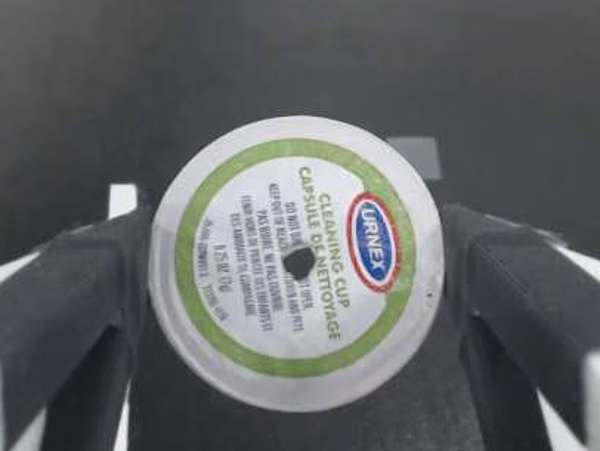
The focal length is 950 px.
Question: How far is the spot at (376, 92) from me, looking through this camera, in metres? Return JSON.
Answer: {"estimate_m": 0.36}

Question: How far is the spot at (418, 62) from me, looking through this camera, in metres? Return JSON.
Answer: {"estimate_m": 0.37}

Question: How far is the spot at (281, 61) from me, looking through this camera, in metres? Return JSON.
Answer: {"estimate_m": 0.36}

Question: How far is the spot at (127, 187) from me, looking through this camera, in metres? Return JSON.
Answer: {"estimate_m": 0.33}

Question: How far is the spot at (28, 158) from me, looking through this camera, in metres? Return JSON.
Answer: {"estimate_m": 0.33}

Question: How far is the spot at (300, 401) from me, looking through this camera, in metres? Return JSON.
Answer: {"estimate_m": 0.13}

